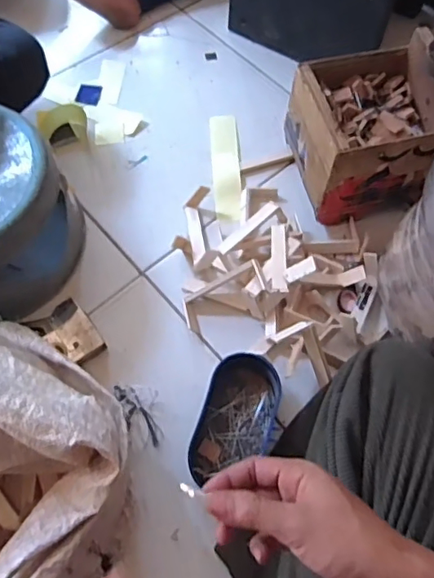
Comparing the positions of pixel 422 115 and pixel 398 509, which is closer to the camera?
pixel 398 509

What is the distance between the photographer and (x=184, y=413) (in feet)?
2.205

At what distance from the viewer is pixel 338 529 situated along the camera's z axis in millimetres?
377

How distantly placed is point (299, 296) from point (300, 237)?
0.081 meters

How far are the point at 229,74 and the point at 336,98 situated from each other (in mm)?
263

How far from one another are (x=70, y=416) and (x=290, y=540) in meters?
0.224

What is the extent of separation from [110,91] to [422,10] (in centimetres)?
60.9

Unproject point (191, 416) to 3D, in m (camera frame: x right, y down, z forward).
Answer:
(-0.029, 0.148, 0.671)

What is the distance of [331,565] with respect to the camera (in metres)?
0.373

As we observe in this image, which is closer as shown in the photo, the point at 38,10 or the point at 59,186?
the point at 59,186

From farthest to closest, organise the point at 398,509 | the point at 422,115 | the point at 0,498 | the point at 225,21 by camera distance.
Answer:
1. the point at 225,21
2. the point at 422,115
3. the point at 0,498
4. the point at 398,509

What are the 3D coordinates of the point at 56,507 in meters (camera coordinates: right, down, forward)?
(-0.147, 0.198, 0.536)

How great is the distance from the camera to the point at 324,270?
29.16 inches

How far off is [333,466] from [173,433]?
19.9 cm

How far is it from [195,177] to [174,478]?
418 mm

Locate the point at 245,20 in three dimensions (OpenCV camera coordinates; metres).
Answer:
(0.051, -0.474, 0.906)

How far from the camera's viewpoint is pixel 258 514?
0.391m

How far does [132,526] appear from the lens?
24.57 inches

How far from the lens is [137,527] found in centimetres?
62.4

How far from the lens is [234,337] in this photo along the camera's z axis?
0.712 m

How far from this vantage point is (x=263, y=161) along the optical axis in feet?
2.698

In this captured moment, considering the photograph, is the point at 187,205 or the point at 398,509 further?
the point at 187,205

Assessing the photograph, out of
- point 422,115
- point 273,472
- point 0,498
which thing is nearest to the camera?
point 273,472
